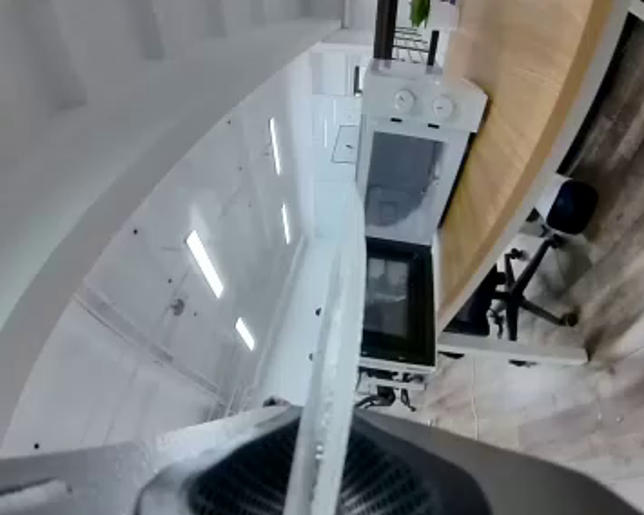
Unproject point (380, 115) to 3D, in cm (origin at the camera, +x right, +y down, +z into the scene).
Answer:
(12.4, -30.5, 54.6)

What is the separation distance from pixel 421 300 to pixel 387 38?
3.560ft

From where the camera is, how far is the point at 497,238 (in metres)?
0.47

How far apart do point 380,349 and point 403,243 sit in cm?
33.2

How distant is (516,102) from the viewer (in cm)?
37.6

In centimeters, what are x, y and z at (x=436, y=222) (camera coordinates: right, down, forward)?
(32.0, -10.1, 73.5)

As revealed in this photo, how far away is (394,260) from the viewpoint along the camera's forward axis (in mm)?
749

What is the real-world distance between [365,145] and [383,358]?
1.622 feet

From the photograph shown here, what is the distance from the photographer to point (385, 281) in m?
0.71

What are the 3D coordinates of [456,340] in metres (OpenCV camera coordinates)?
(0.451, 0.274, 0.841)

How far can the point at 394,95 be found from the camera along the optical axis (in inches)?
19.92

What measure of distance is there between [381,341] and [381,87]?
21.36 inches

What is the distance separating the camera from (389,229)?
0.80 m

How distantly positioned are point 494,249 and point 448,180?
234 millimetres

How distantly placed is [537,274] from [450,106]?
129.5cm

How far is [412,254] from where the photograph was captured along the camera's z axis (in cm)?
75.7

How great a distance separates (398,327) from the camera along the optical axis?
0.62 metres

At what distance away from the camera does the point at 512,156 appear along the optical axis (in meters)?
0.39
